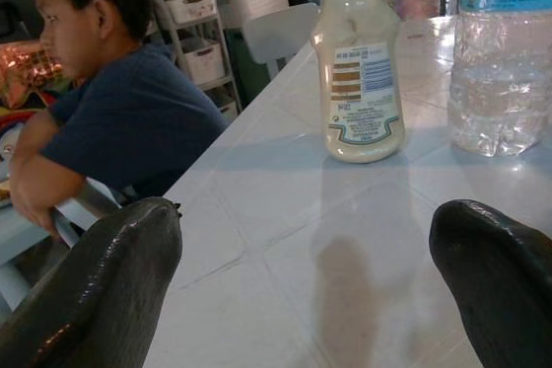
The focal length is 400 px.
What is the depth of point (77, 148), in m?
0.63
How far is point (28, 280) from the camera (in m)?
0.89
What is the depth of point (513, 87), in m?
0.25
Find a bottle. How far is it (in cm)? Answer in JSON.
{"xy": [353, 39], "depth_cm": 25.0}
